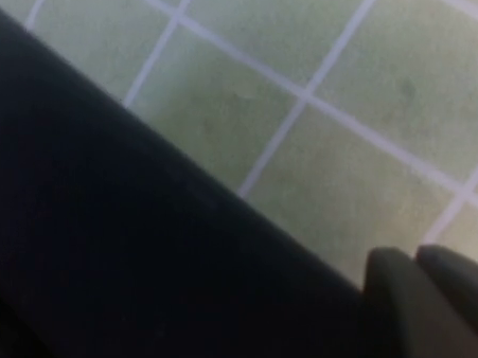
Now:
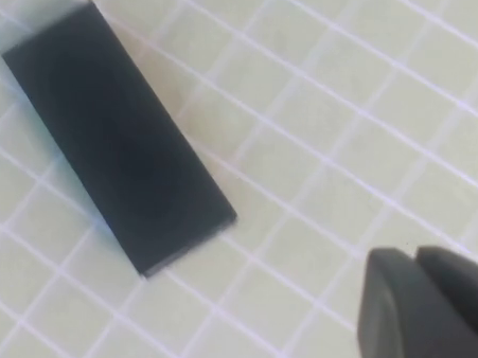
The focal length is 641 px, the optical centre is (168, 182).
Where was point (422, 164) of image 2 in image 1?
out of view
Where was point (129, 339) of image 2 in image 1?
out of view
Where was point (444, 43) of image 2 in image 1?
out of view
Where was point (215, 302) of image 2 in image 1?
out of view
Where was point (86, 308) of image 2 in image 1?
out of view
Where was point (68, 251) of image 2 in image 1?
out of view
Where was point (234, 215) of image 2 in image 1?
out of view
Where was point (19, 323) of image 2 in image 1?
out of view
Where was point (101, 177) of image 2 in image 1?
out of view
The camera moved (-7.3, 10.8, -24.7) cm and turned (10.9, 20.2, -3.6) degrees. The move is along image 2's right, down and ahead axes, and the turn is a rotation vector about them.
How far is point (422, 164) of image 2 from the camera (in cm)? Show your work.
In image 1: out of view, so can't triangulate
Depth by eye ≈ 40.9 cm
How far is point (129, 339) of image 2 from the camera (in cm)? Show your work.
In image 1: out of view, so can't triangulate
Depth by eye ≈ 40.4 cm
